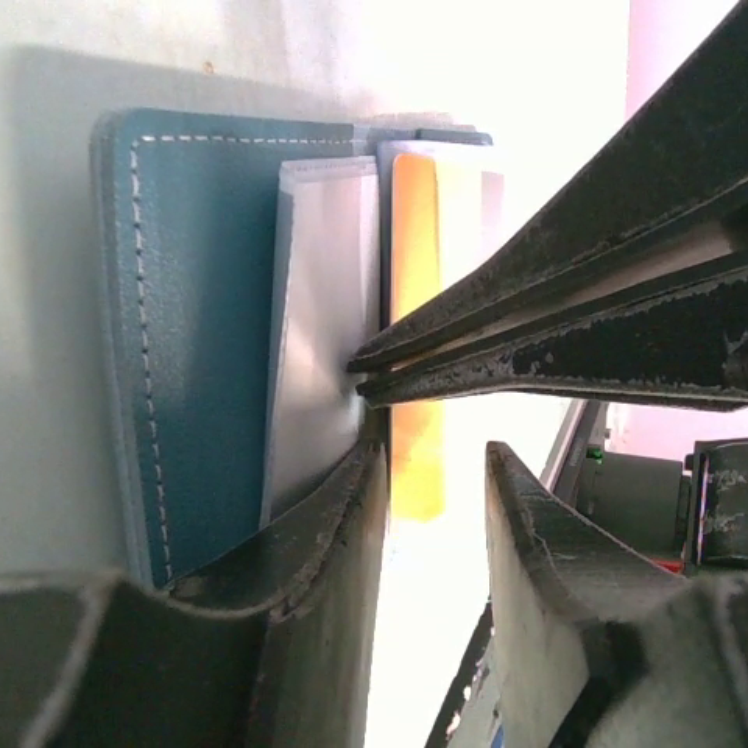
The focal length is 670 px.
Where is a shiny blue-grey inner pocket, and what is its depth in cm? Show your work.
Location: (318, 312)
Endpoints: (317, 474), (334, 159)
Apparent size = √((334 − 317)² + (474 − 159)²) = 315 px
True size ≈ 5.6 cm
Depth = focal length × true size ÷ apparent size = 670 × 5.6 ÷ 315 = 11.9 cm
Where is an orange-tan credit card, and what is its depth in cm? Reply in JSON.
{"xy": [415, 281], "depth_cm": 14.3}
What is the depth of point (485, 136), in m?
0.207
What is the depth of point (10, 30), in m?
0.069
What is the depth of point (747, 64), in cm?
7.2
